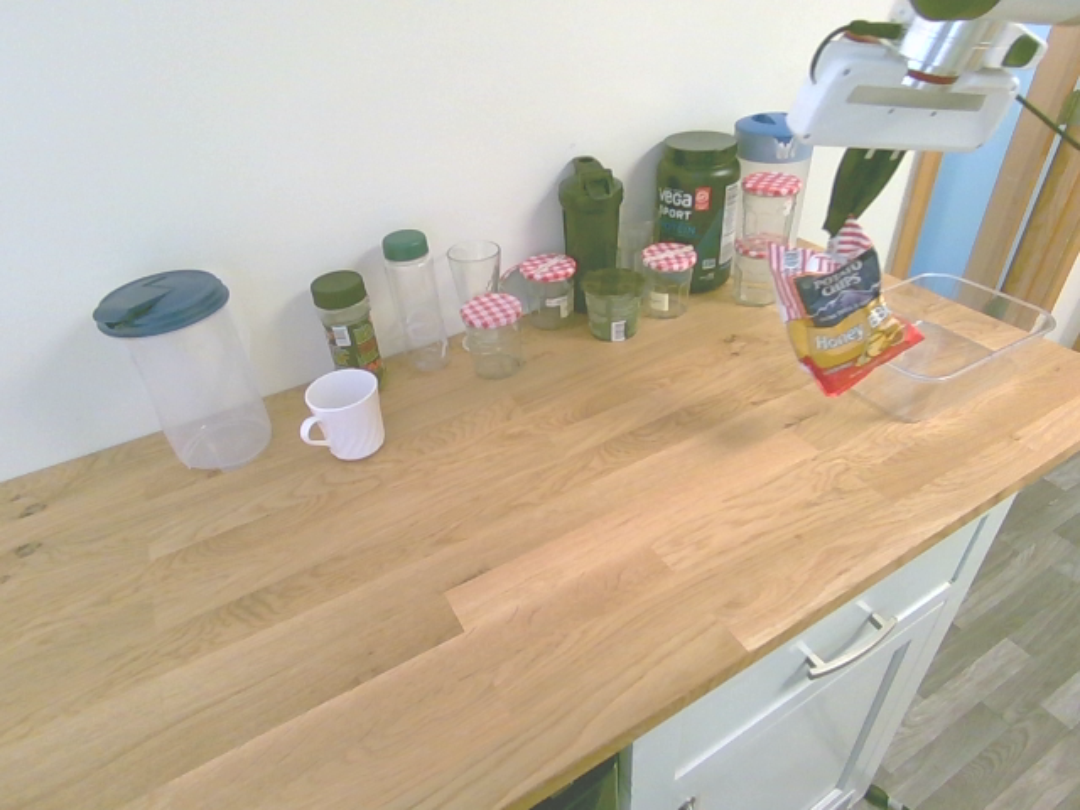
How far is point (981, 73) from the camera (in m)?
0.551
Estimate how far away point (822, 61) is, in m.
0.541
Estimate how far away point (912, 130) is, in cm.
59.0
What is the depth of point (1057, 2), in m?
0.414
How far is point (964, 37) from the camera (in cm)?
51.0
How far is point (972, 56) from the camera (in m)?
0.525
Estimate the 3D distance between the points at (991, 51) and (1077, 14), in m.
0.103
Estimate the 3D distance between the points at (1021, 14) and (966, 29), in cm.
9.3
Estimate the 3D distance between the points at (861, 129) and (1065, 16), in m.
0.160
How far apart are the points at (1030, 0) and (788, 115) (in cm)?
18.8
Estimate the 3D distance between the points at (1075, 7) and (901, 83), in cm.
14.0
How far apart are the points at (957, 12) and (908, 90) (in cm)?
16.7
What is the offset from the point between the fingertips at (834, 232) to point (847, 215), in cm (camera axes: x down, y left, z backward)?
-1.0, -0.1, 2.7
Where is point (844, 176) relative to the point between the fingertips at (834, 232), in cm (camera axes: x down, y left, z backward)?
-4.0, 1.2, 4.9
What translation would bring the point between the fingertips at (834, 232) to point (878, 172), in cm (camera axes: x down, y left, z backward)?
-4.1, -1.6, 5.6
